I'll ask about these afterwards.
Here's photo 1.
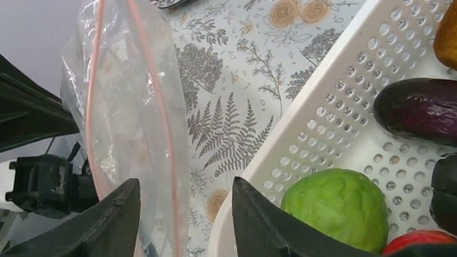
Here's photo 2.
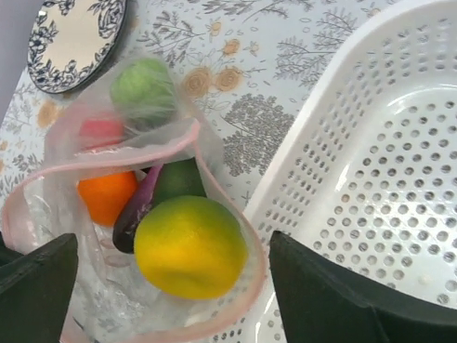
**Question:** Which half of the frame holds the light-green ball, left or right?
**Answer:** left

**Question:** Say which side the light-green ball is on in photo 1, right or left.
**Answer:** right

